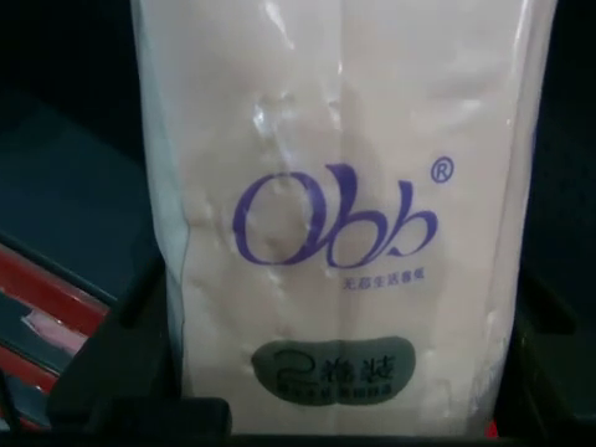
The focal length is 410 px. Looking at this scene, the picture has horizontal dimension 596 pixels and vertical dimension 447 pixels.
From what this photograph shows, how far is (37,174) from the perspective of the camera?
36.2 cm

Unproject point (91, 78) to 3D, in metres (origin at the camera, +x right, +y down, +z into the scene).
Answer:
(-0.196, -0.137, 0.385)

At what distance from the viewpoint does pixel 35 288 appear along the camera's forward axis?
1.114ft

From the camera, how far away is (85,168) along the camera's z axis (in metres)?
0.381

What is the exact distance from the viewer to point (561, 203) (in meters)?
0.392

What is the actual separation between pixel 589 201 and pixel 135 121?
44.1cm

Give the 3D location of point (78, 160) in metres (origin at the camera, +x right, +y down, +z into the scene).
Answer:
(-0.207, -0.059, 0.382)

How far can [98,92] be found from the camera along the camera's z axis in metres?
0.391

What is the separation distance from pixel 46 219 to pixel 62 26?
0.575 ft

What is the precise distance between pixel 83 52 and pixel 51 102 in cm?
6.0

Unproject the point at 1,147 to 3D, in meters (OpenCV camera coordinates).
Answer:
(-0.263, -0.068, 0.360)

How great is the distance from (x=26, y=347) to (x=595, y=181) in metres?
0.782

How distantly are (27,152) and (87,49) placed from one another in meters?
0.109

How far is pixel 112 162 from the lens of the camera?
39.5cm

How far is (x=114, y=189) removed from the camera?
1.256 ft

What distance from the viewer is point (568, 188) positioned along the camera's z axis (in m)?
0.383

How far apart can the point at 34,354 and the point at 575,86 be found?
77.9cm

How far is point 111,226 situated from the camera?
36.6cm
